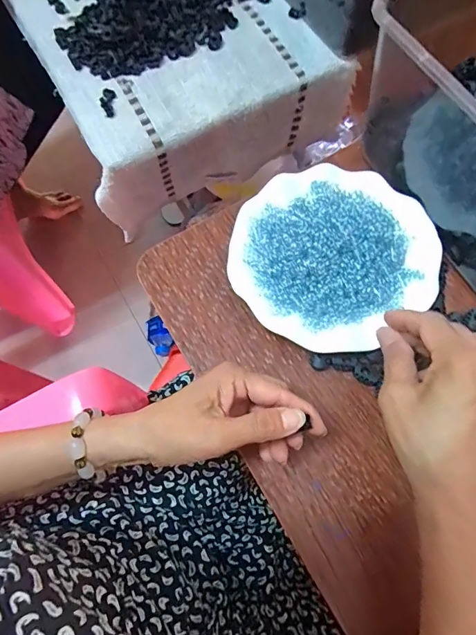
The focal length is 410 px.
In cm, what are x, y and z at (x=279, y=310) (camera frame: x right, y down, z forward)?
(3.6, -0.6, 36.3)

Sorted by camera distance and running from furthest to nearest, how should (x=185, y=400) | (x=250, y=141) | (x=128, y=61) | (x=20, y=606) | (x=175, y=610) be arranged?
1. (x=250, y=141)
2. (x=128, y=61)
3. (x=175, y=610)
4. (x=185, y=400)
5. (x=20, y=606)

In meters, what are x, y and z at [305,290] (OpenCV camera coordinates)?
(0.059, -0.024, 0.357)

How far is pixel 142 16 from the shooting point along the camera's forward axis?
507mm

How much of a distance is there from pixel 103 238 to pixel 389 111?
874mm

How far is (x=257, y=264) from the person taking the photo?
1.215 ft

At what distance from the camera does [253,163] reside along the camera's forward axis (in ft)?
2.016

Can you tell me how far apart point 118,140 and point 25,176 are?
2.487ft

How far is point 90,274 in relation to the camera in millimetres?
1207

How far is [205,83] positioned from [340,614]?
56.8 centimetres

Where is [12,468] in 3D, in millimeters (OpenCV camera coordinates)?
(-168, 112, 305)

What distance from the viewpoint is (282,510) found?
329mm

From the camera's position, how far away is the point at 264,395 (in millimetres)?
299

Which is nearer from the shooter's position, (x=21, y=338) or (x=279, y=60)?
(x=279, y=60)

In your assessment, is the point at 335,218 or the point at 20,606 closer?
the point at 20,606

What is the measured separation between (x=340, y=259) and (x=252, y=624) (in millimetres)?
377

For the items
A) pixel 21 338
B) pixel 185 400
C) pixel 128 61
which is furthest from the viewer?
pixel 21 338

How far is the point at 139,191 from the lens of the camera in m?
0.525

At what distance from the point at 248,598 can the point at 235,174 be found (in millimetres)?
541

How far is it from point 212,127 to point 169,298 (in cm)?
24.2

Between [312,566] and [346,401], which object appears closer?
[312,566]

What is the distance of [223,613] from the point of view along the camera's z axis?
0.397m

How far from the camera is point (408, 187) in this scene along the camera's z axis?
38.9 centimetres
